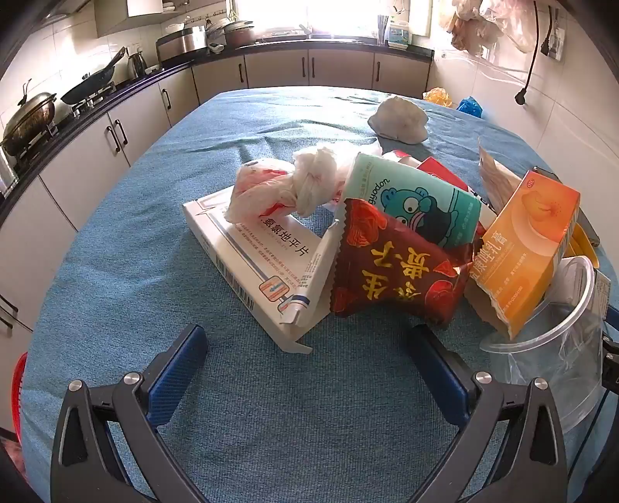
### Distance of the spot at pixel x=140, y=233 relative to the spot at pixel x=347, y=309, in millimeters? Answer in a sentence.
The distance is about 162 mm.

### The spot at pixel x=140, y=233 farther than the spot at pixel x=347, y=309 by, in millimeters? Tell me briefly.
Just about 47 mm.

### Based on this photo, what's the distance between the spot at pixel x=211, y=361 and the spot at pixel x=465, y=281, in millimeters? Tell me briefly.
Just about 126 mm.

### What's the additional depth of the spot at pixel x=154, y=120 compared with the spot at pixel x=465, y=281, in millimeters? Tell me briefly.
By about 755 mm.

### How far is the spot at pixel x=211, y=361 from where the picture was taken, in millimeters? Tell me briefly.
Roughly 101 mm.

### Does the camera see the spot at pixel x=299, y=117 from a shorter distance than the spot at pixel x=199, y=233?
no

